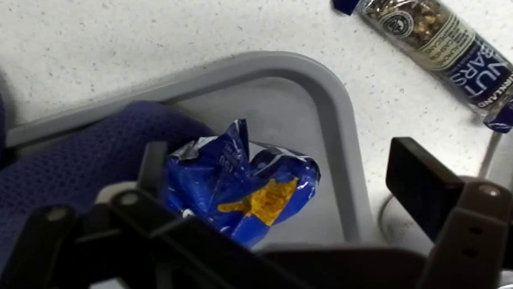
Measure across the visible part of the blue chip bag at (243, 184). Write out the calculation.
Real size ≈ 9.0 cm
Endpoints: (180, 148), (294, 214)
Size in the image = sqrt((294 - 180)^2 + (214 - 148)^2) = 132 px
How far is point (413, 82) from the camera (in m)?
0.288
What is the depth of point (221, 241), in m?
0.089
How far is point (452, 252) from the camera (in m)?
0.082
